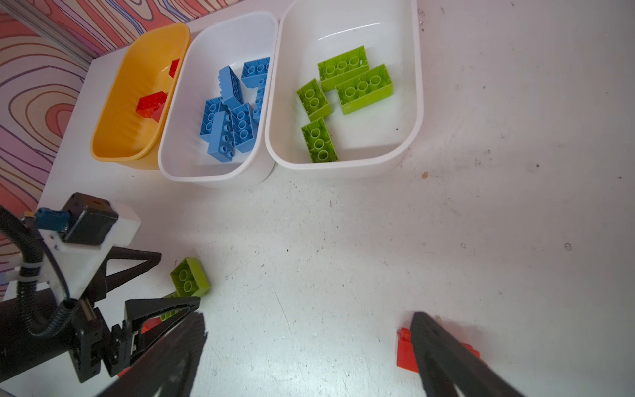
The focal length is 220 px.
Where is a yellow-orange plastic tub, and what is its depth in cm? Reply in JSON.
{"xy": [126, 135], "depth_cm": 42.3}
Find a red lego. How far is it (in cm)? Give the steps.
Position in the image: (144, 106)
Edges: (146, 118), (155, 93)
Size in the image = √((155 - 146)² + (118 - 93)²) = 27 px
Actual size ≈ 4.8 cm
Depth = focal length · actual size / size in the image = 220 · 4.8 / 27 = 39.1 cm
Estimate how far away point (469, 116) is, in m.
0.249
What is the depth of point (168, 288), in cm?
32.3
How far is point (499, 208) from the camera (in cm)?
21.7
